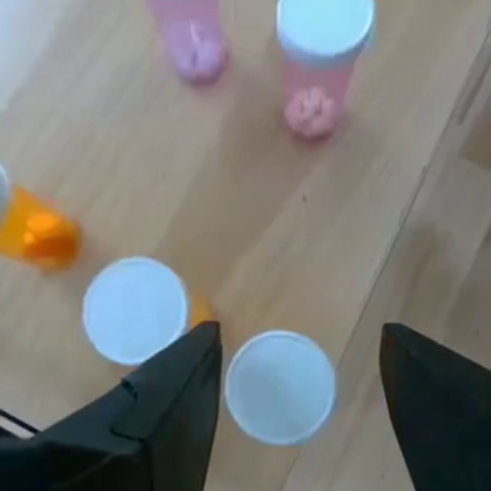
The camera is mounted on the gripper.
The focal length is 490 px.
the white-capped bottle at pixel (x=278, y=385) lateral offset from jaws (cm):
0.7 to the left
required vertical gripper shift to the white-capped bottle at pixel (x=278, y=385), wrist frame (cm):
1.0 down
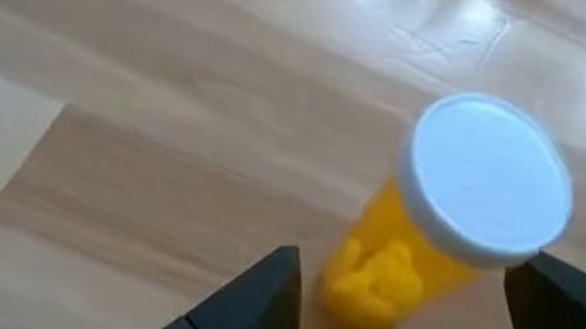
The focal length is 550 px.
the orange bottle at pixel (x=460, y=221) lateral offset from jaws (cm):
0.3 to the right
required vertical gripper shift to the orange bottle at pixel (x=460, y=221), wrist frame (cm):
2.3 up
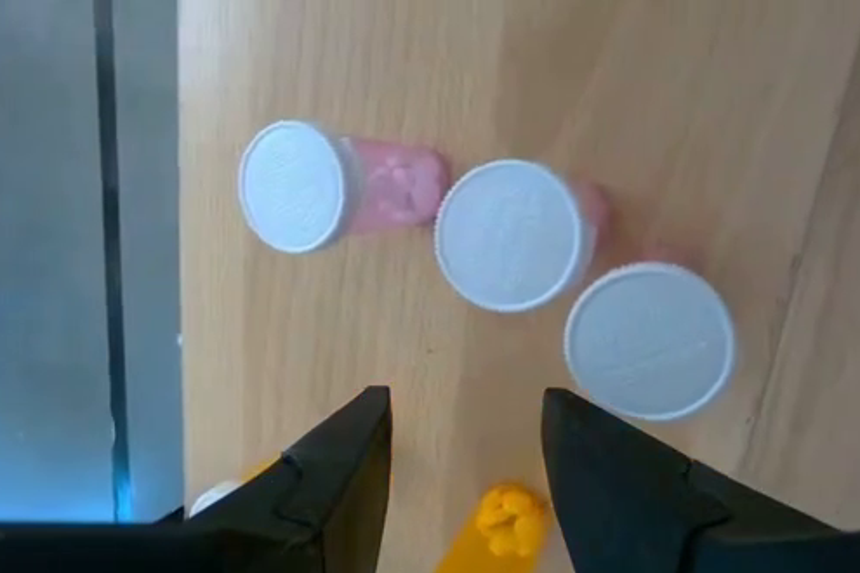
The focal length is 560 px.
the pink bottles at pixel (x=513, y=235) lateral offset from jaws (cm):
0.5 to the right
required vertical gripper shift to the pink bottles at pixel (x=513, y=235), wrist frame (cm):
3.6 up
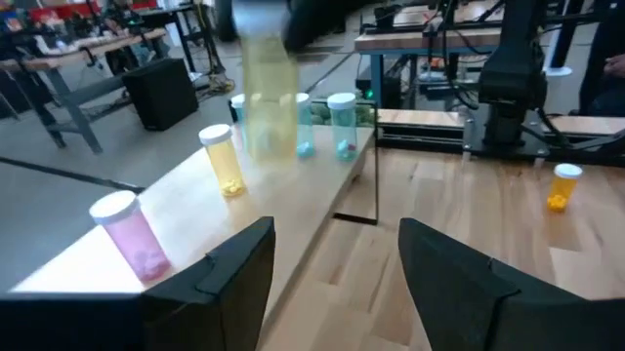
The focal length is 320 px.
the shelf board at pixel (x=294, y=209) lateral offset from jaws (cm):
2.7 to the left
